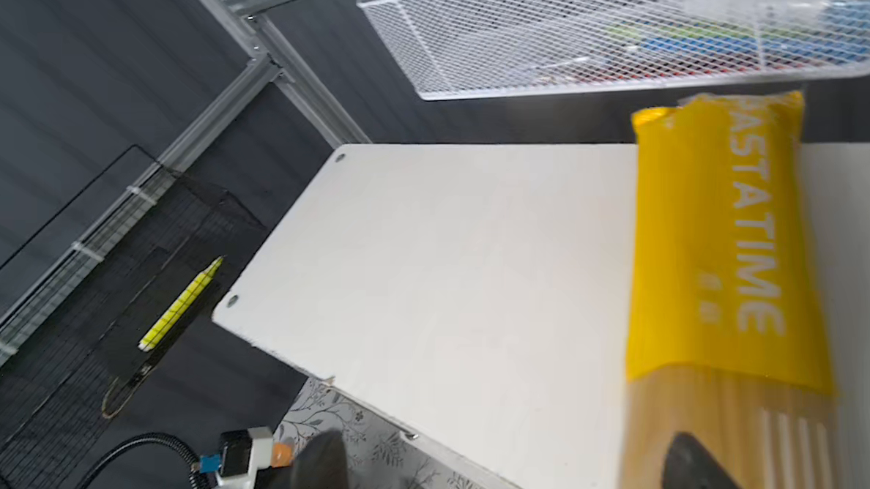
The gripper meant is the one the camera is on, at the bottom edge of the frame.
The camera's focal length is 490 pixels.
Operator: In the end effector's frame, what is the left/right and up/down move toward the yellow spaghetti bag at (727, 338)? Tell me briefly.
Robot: Go 7.8cm to the right and 3.9cm down.
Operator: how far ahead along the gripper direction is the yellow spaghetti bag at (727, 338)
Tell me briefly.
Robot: Approx. 7.4cm.
